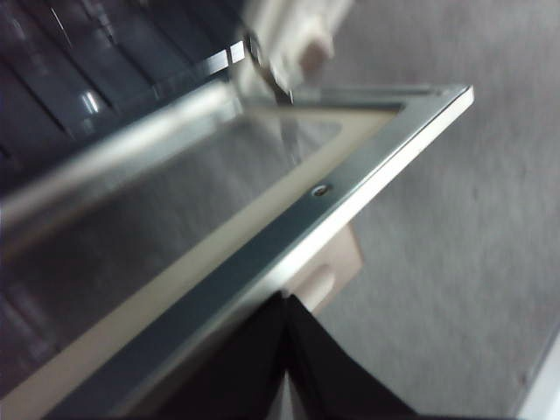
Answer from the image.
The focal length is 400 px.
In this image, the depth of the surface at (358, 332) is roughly 293 mm.
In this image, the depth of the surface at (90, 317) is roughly 243 mm.
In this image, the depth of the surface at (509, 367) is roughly 320 mm.
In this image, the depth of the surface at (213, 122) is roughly 318 mm.
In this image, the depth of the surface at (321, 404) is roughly 68 mm.
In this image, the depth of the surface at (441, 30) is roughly 457 mm.
